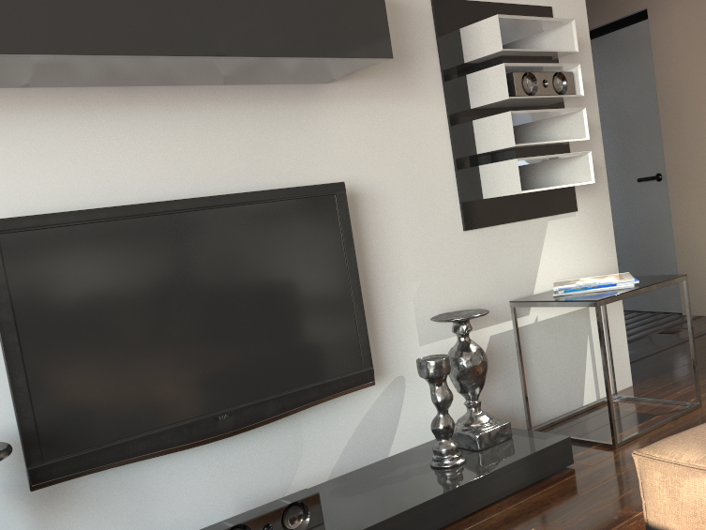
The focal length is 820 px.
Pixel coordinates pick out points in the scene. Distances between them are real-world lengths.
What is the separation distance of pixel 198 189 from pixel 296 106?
1.53ft

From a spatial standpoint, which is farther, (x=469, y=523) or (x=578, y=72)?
(x=578, y=72)

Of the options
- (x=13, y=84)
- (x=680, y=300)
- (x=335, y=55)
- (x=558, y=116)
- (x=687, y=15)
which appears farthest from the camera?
(x=680, y=300)

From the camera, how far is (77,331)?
2.27m

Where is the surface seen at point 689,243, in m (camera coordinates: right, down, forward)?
(2.26, -0.15, 5.36)

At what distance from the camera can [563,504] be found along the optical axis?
2529mm

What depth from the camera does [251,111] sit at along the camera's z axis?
274 centimetres

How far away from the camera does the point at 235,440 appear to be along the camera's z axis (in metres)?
2.66

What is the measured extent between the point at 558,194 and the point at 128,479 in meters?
2.12

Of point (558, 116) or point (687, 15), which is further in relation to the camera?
point (687, 15)

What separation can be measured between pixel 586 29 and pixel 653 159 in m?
2.14

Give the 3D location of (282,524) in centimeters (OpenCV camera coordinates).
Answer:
(-20, 74, 237)

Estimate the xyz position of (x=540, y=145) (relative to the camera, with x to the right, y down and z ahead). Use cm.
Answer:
(76, -49, 332)

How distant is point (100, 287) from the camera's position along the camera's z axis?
231cm

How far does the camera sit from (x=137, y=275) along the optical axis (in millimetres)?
2365

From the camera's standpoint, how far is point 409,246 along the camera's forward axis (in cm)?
309

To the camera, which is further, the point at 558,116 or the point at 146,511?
the point at 558,116

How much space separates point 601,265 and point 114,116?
2.26m

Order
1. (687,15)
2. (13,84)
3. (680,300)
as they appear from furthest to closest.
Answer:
(680,300) > (687,15) > (13,84)

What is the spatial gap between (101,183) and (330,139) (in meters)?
0.81

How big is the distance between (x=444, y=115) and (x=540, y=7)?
2.53 ft

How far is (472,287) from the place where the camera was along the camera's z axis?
10.7 feet

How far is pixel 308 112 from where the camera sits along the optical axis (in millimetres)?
2864
